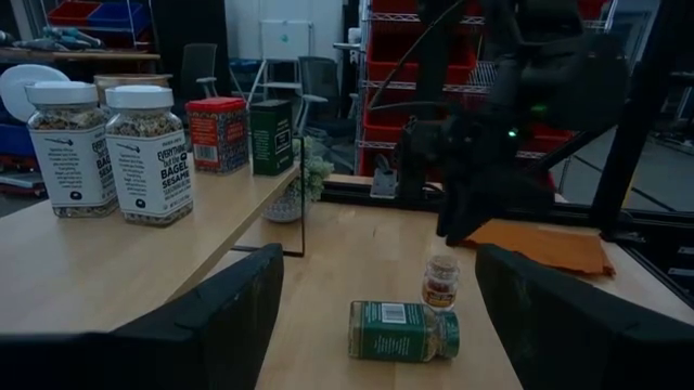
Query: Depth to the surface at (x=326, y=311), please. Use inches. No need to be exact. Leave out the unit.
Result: 16
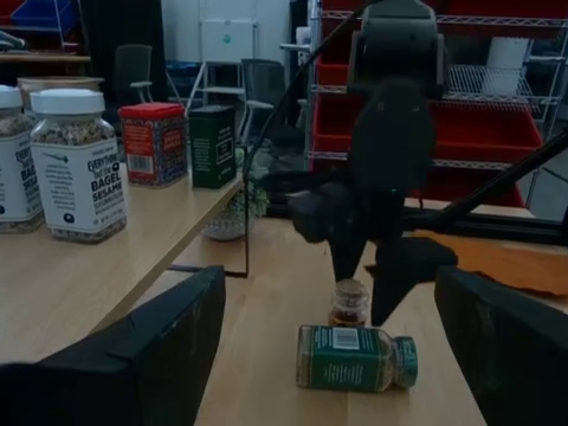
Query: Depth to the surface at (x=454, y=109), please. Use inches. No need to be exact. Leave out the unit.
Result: 83
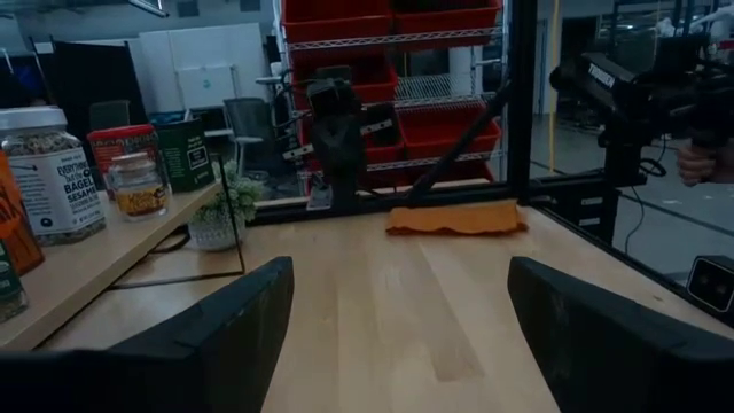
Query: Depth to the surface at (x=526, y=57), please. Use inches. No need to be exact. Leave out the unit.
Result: 26
